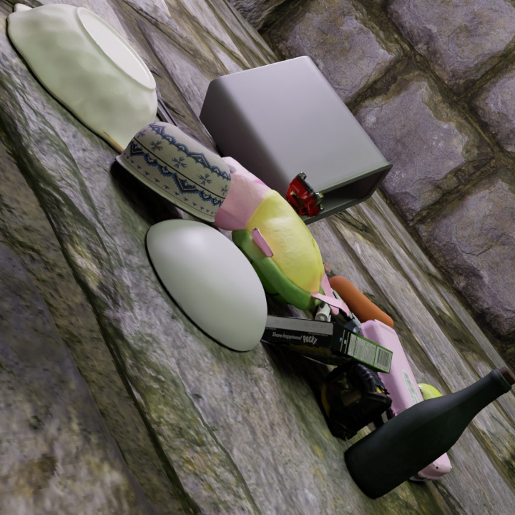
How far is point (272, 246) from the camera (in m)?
0.71
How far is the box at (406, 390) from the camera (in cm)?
80.6
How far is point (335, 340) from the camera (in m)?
0.68
